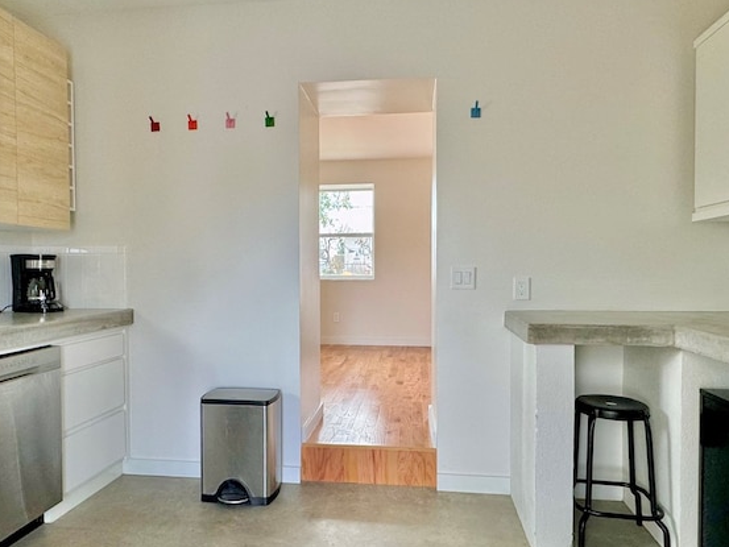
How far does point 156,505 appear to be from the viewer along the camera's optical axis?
2.43 m

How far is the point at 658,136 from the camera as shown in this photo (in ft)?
8.16

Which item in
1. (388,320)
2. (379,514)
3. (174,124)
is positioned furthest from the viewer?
(388,320)

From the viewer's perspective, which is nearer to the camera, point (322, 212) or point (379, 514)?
point (379, 514)

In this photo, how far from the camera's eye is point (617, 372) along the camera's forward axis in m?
2.49

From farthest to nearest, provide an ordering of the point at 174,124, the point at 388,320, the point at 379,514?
the point at 388,320
the point at 174,124
the point at 379,514

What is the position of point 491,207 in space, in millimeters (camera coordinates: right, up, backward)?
(660, 344, -2575)

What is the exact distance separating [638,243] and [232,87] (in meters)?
2.31

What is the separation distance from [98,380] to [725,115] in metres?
3.23

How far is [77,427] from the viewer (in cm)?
237

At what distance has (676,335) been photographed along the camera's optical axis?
6.30 feet

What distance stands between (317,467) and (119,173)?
2014mm

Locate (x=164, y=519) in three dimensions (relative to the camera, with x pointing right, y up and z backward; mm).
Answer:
(-950, -1169, -2287)

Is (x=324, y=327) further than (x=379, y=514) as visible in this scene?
Yes

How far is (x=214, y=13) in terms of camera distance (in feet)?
8.92

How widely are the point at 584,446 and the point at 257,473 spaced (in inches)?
64.7

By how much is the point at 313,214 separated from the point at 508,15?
1533 millimetres

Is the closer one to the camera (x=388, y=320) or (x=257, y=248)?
(x=257, y=248)

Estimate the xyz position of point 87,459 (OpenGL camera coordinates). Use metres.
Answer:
(-1.40, -0.94, -2.44)

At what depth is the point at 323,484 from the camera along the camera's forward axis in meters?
2.67

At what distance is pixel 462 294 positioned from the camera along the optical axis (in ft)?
8.54

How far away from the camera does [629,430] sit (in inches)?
83.7

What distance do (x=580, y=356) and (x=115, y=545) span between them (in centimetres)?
234
